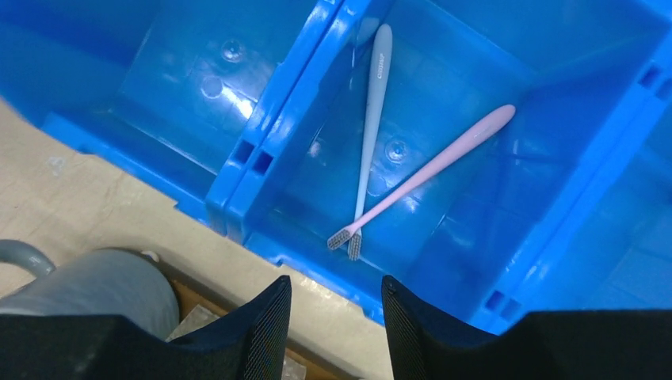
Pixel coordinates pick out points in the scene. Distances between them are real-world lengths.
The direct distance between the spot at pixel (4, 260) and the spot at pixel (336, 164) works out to 23.9 cm.
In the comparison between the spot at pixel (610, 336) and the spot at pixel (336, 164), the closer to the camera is the spot at pixel (610, 336).
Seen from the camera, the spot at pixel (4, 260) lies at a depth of 22.9 cm.
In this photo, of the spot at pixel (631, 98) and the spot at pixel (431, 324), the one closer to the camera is the spot at pixel (431, 324).
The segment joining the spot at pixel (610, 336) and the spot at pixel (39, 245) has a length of 38.9 cm.
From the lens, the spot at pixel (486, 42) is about 26.7 cm away.
